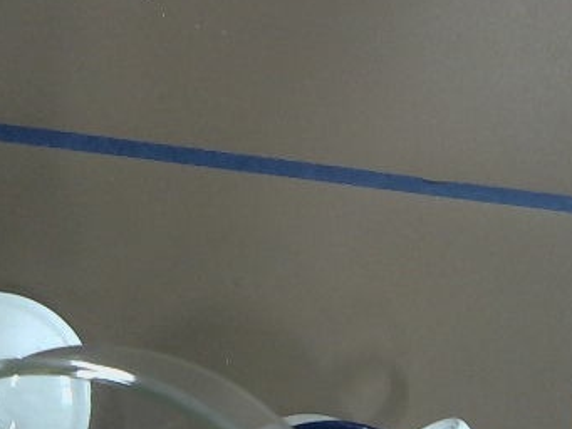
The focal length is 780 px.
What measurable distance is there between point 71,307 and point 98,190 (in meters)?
0.063

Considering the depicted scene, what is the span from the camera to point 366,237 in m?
0.425

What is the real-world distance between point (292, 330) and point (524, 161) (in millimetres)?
162

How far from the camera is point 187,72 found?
431 millimetres

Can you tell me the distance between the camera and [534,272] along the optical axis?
42.9cm

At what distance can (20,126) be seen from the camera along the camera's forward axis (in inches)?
16.54

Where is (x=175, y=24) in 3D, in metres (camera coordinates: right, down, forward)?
(-0.061, -0.106, 0.435)

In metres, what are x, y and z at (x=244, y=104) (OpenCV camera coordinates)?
(-0.023, -0.061, 0.431)

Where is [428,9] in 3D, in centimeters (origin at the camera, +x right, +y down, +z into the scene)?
(8.2, -11.9, 44.8)

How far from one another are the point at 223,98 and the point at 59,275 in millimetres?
129

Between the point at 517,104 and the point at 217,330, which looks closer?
the point at 217,330

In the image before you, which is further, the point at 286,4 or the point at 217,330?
the point at 286,4

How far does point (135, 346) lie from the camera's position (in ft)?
1.338

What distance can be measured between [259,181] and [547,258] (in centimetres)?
16.6

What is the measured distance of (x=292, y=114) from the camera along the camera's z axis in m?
0.432

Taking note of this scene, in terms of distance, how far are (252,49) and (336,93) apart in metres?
0.053

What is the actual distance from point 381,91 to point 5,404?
0.253 meters

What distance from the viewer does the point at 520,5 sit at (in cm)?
45.3

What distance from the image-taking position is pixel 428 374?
41.6cm

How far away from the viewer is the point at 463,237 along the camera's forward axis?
0.429 m
